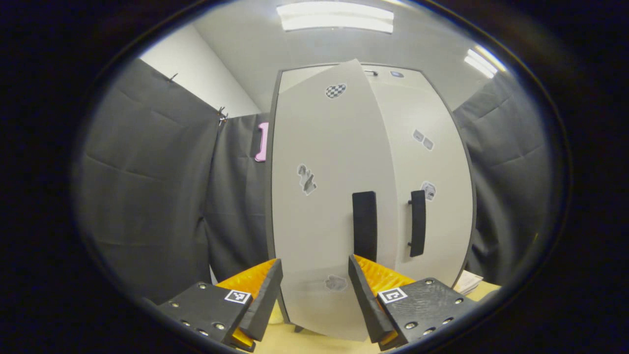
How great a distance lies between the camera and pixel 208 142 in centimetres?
99.3

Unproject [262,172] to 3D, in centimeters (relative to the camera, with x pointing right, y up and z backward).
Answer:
(-33.9, 5.5, -97.5)

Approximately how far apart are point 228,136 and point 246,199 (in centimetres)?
61.0

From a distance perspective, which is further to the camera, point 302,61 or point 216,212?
point 302,61

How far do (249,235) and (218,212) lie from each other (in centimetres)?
27.3

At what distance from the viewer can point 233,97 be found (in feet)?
5.53

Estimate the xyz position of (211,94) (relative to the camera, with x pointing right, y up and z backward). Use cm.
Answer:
(-118.5, 111.9, -124.5)

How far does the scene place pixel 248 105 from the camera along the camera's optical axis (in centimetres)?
210.3

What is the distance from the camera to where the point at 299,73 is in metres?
0.39

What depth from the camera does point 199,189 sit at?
0.86m

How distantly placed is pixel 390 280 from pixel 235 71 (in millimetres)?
2762

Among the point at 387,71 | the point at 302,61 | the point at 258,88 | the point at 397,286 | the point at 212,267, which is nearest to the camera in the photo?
the point at 397,286

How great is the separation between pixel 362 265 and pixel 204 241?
3.544 ft

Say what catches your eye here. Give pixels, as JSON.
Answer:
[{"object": "matching handle", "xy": [417, 223]}, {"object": "tall dark handle", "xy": [364, 226]}]

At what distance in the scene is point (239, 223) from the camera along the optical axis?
0.86m

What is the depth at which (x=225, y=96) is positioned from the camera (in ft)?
4.99

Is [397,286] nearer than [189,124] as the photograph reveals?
Yes

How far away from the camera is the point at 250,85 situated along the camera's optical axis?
77.57 inches
